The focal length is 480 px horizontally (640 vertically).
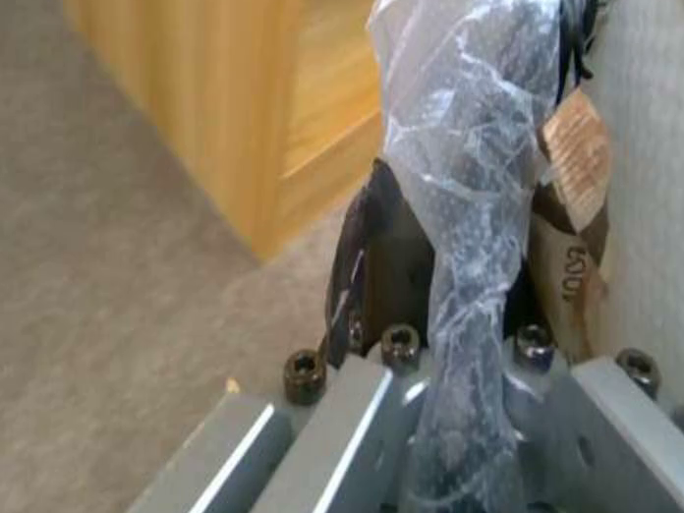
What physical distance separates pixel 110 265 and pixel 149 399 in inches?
4.64

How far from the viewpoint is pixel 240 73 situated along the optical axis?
0.431m

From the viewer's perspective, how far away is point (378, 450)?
0.088 meters

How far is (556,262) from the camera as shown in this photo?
12.4 centimetres

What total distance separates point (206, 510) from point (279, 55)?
1.133ft

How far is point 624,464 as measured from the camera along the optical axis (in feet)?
0.241

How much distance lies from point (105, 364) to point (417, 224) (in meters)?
0.407

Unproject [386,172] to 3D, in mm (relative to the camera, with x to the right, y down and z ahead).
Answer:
(12, -17, 129)

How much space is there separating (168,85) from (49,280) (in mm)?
185

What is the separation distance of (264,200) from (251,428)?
15.93 inches

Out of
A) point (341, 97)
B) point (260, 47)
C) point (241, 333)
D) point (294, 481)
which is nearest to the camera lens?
point (294, 481)

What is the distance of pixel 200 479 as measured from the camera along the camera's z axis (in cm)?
7.7

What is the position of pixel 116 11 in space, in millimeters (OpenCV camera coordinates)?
(-250, -206, 552)

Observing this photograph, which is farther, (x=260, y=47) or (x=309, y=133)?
(x=309, y=133)

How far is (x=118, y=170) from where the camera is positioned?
55.5 centimetres

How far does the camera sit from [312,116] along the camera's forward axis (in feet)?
1.931

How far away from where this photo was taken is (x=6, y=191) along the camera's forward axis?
513 millimetres

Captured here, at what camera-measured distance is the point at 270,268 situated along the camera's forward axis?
539 mm

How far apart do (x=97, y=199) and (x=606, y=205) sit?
525mm

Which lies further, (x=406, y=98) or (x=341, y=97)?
(x=341, y=97)

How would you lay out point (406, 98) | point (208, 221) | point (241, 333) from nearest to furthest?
point (406, 98)
point (241, 333)
point (208, 221)

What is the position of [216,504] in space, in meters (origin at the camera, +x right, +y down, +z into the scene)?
(-0.019, 0.028, 0.076)
